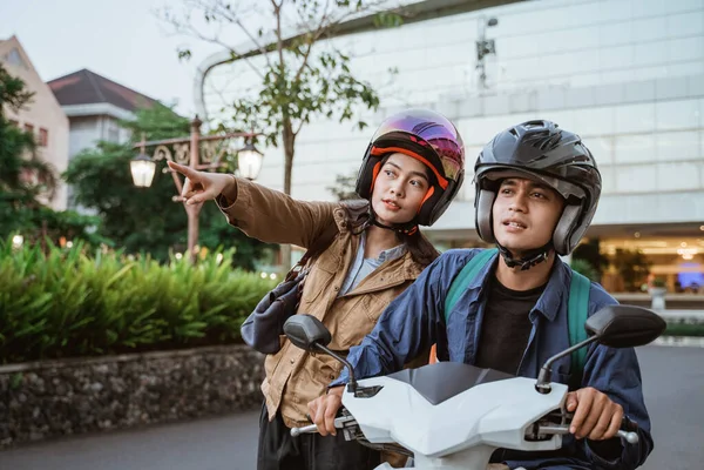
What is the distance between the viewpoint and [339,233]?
9.95 feet

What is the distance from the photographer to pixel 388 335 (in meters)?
2.43

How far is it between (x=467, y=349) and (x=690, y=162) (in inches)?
1437

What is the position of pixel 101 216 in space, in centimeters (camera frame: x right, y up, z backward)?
(-1218, 88, -3591)

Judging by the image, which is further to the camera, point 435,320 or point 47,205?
point 47,205

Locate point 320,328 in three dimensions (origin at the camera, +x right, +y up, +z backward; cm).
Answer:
(-9, -26, -204)

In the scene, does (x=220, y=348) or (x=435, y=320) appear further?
(x=220, y=348)

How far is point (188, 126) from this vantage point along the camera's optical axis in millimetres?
36531

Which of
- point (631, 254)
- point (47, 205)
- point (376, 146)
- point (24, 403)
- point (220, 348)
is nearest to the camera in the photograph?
point (376, 146)

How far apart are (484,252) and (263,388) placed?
1.12m

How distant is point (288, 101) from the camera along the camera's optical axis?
9969 millimetres

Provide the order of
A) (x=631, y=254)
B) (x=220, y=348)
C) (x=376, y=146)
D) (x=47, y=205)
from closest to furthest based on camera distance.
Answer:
(x=376, y=146) < (x=220, y=348) < (x=47, y=205) < (x=631, y=254)

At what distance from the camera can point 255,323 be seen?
299cm

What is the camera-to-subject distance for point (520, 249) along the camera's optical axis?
2213 millimetres

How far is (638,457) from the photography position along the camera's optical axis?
195 cm

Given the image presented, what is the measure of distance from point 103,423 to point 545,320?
619cm

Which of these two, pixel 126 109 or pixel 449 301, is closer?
pixel 449 301

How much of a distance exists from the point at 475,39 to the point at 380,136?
4200cm

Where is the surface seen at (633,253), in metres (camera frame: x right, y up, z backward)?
(15.93, -1.03, -41.88)

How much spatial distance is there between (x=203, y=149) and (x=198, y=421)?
21.4 feet

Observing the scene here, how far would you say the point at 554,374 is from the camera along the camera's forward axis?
6.89 feet

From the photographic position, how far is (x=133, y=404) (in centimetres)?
762

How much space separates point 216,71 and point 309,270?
4658 cm
